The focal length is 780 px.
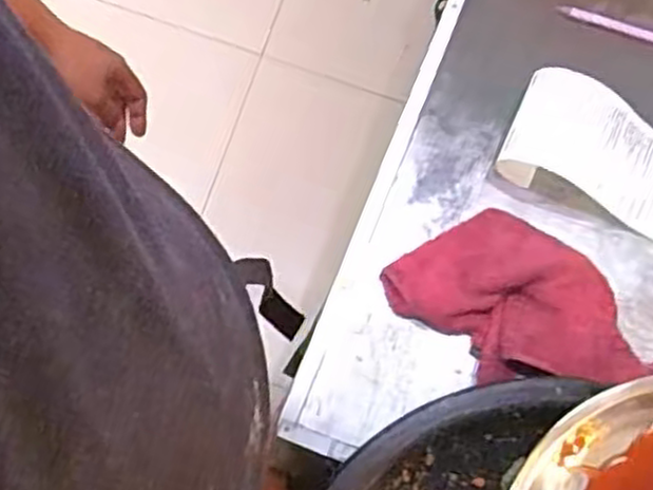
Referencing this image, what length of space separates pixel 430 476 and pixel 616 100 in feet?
1.020

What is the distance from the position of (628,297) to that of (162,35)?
3.641ft

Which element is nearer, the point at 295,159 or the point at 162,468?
the point at 162,468

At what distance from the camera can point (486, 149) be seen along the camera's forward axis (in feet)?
2.003

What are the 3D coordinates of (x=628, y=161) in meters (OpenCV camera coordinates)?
(0.233, -0.065, 0.606)

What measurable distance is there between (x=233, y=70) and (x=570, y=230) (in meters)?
1.002

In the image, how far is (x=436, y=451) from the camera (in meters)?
0.510

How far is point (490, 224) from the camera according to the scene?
1.911 ft

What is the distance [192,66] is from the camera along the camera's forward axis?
1.489 meters

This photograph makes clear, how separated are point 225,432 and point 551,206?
36.4 centimetres

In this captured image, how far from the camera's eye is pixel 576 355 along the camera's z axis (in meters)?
0.574

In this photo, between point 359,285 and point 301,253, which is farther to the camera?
point 301,253

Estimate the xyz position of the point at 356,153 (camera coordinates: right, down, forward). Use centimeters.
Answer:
(5.6, -17.2, 146.9)

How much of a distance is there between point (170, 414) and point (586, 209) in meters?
0.421

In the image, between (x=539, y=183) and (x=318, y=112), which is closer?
(x=539, y=183)

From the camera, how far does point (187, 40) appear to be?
57.53 inches

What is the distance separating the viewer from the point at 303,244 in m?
1.511

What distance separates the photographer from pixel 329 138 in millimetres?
1482

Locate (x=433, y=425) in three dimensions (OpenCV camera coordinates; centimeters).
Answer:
(7.0, 11.8, 50.6)

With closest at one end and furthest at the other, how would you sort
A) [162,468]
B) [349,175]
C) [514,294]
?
[162,468] → [514,294] → [349,175]

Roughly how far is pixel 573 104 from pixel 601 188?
2.74 inches

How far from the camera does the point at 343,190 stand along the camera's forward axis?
4.875 feet

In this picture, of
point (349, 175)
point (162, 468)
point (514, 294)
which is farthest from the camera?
point (349, 175)
